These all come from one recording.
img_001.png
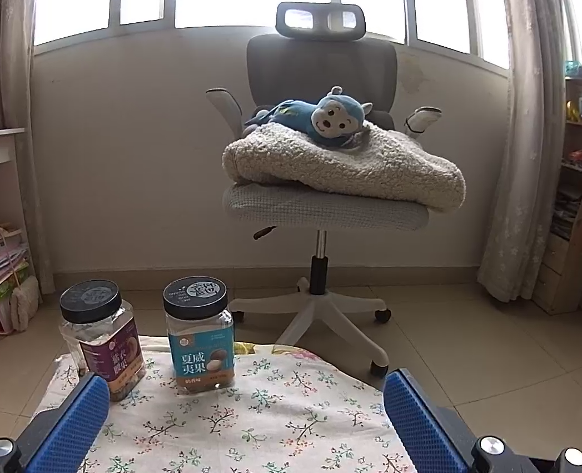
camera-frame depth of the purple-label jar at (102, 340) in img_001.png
around 40.0 centimetres
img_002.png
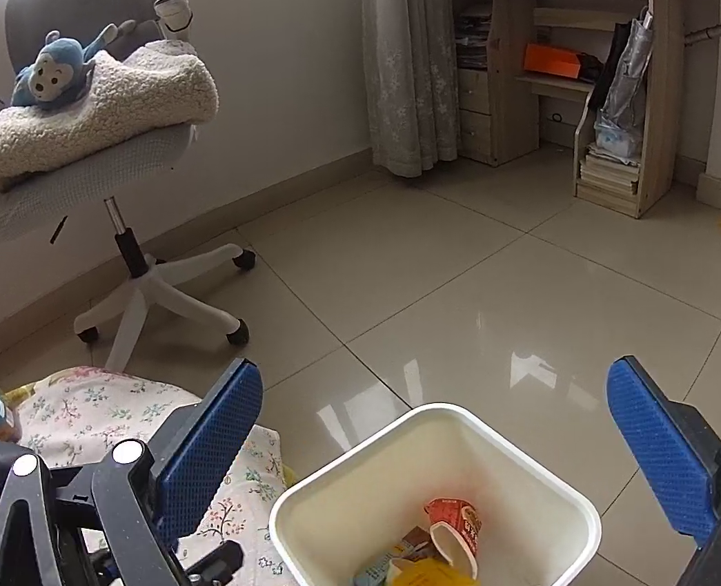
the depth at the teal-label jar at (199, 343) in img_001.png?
around 44.6 centimetres
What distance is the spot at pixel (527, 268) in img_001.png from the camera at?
around 130.7 centimetres
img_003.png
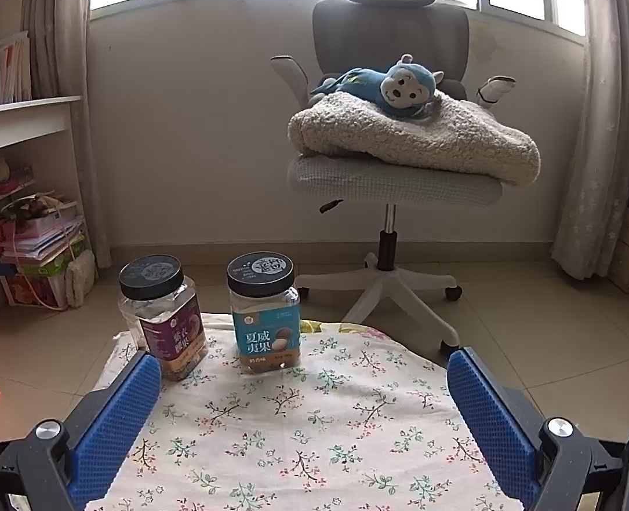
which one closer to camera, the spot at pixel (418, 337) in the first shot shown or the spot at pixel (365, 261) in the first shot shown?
the spot at pixel (418, 337) in the first shot shown
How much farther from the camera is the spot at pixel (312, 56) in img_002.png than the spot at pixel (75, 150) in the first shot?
18.7 centimetres
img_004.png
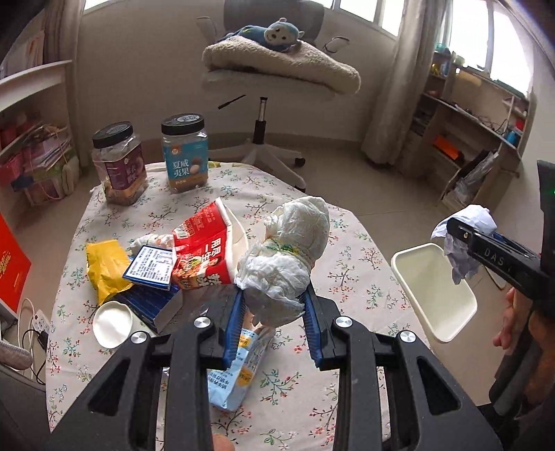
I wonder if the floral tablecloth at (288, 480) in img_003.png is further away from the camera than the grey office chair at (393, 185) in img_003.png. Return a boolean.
false
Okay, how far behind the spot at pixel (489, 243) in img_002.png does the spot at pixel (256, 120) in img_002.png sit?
around 24.0 centimetres
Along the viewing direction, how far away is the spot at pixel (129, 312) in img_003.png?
around 44.7 centimetres
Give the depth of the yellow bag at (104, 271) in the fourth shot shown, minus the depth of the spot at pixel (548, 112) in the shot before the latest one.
-100.0 centimetres
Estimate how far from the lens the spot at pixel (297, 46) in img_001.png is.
around 107.3 centimetres
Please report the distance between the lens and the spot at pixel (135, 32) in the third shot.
around 102.8 centimetres
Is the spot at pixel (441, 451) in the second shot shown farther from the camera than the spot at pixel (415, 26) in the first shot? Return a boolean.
false
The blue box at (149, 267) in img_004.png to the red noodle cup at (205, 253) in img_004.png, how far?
around 7.4 centimetres
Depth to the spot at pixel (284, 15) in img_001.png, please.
around 104.3 centimetres
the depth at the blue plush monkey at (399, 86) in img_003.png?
around 67.9 centimetres
